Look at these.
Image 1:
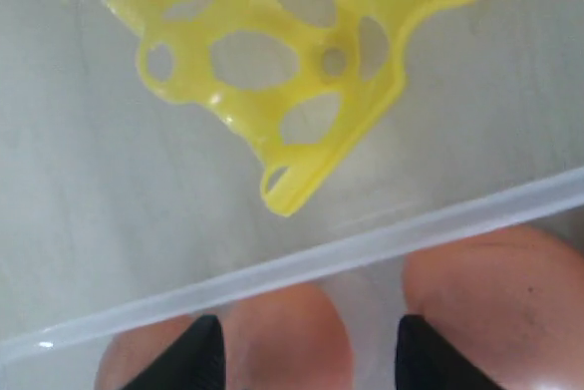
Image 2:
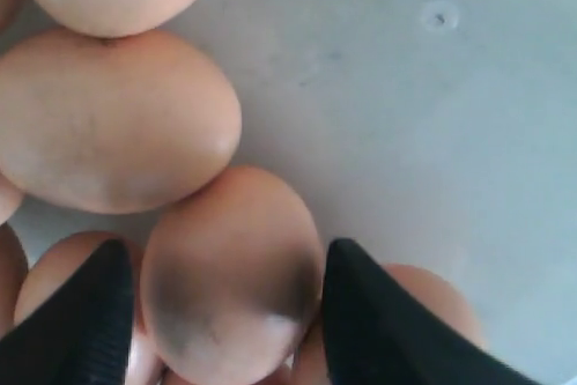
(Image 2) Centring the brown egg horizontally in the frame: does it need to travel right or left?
right
